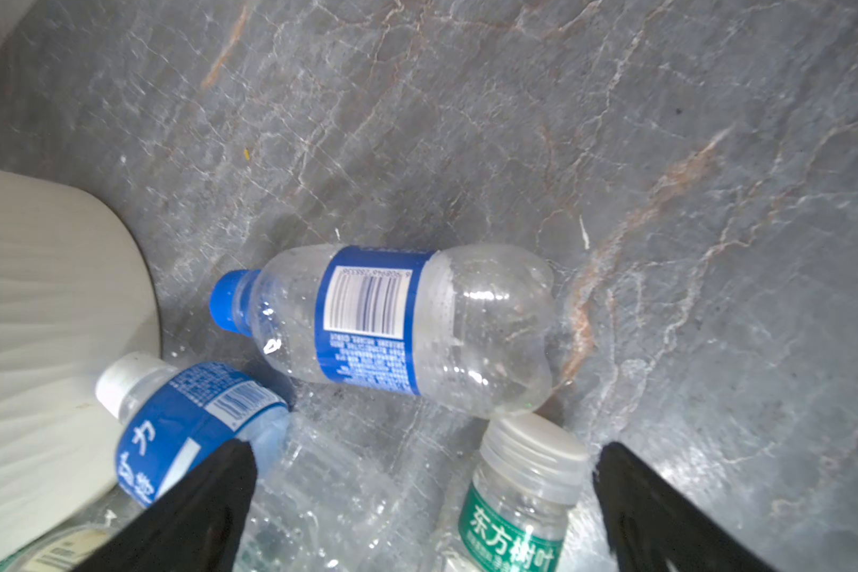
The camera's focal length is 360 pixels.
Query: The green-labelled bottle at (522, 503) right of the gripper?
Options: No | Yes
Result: Yes
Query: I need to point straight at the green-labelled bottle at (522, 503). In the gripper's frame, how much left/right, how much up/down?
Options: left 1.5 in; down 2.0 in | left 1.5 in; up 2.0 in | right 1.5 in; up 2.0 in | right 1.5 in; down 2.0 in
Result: right 1.5 in; down 2.0 in
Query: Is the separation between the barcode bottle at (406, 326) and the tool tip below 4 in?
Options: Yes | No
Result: Yes
